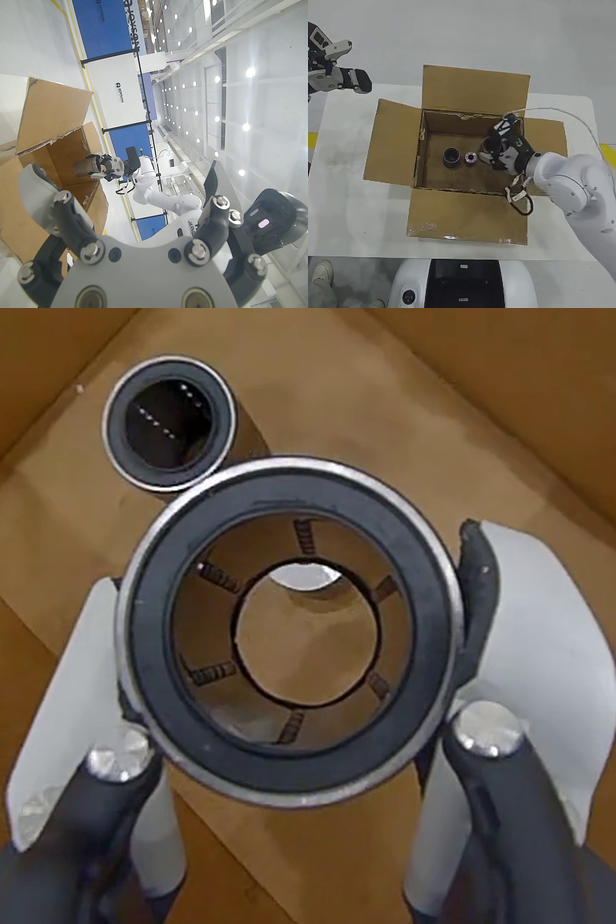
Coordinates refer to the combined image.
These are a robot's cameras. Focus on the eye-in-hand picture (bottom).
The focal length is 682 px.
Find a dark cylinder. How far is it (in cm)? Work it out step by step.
Pixel: (172, 421)
Edges: (110, 460), (228, 385)
Size in the image = √((228 - 110)² + (460 - 385)²) = 140 px
Real size ≈ 5.1 cm
Distance = focal length · real size / size in the image = 682 · 5.1 / 140 = 24.8 cm
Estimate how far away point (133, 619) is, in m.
0.099
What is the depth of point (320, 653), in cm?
29.8
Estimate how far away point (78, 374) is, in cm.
32.9
